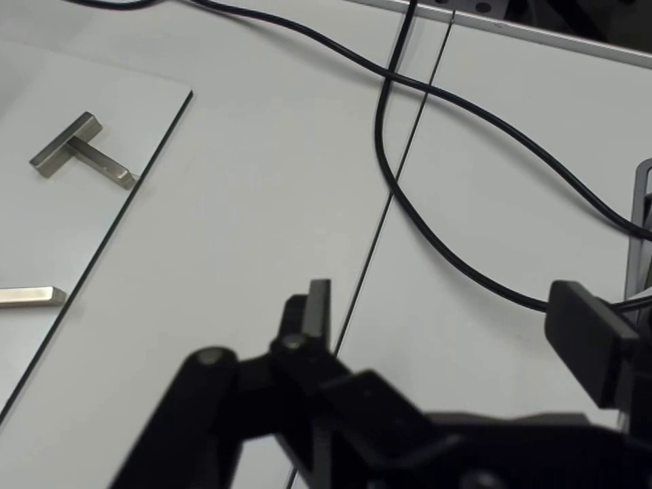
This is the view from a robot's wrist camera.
how far away is the spot at column 307, row 240 from the camera in this shot
Use a full sentence.
The estimated depth of the spot at column 307, row 240 from the camera is 36.8 centimeters.

How far does the camera sit from the spot at column 392, row 356? Use a full sentence.
The range from the camera to the spot at column 392, row 356 is 32.6 centimeters.

I need the actual distance from the spot at column 319, row 276 to the spot at column 37, row 286, not the on-screen one. Use a full sentence.
The distance separating the spot at column 319, row 276 and the spot at column 37, row 286 is roughly 19.0 centimeters.

